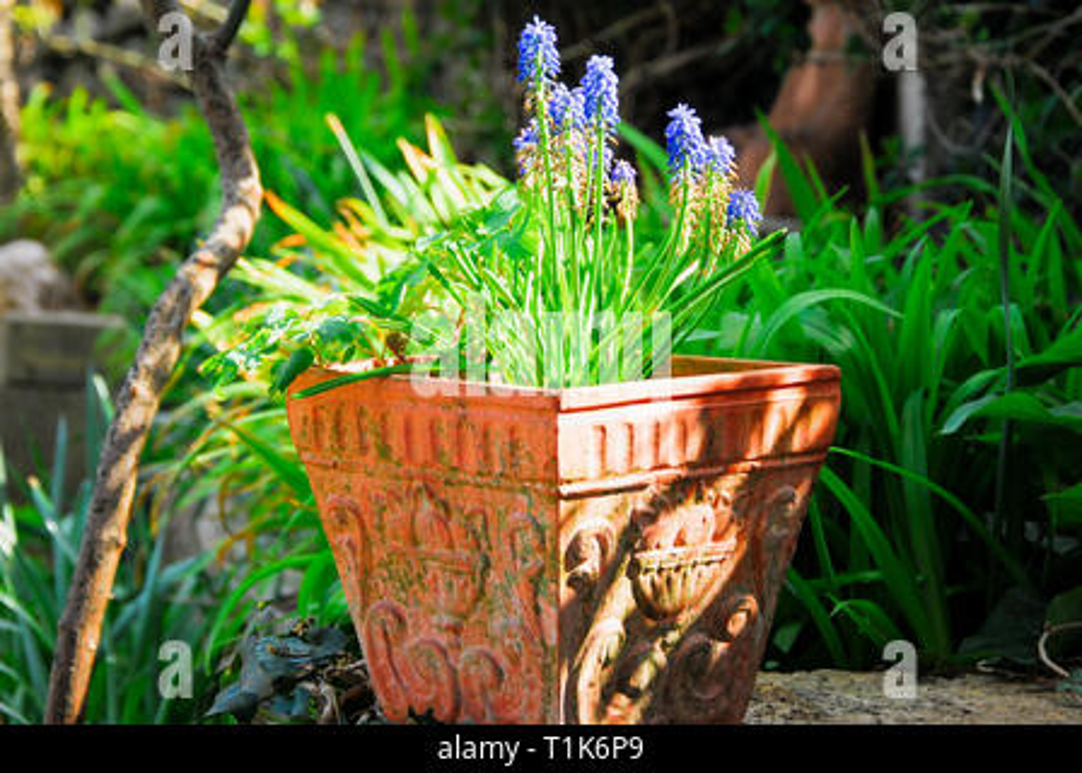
### gripper aperture needed for the muscari flower spike at (684, 141)?
~2.0cm

### Longest dimension, the muscari flower spike at (684, 141) vs the square pot rim: which is greater?
the square pot rim

### What's the depth to the ornate terracotta planter?
~94.3cm

